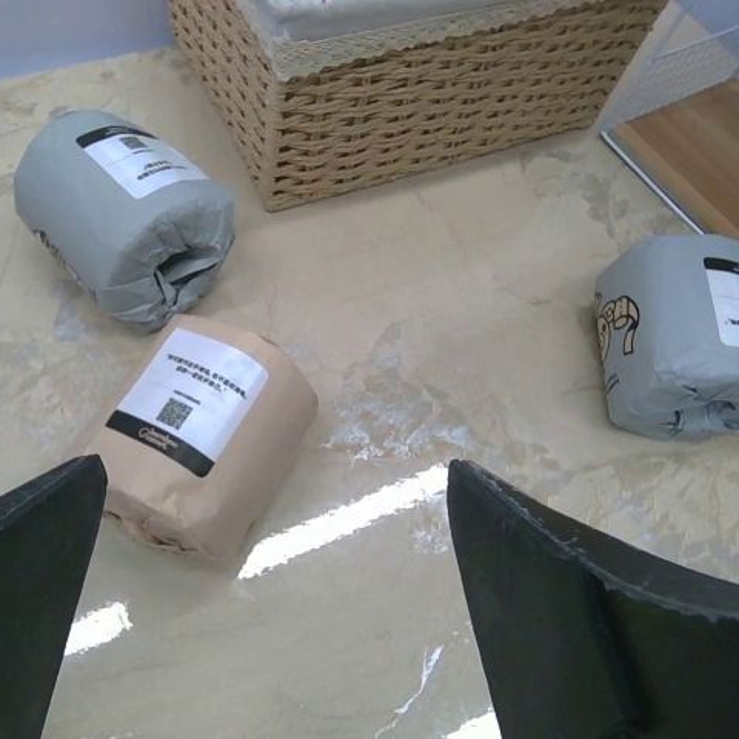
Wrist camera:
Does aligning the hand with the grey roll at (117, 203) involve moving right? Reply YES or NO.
NO.
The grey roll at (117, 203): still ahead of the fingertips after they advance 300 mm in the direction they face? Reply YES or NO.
NO.
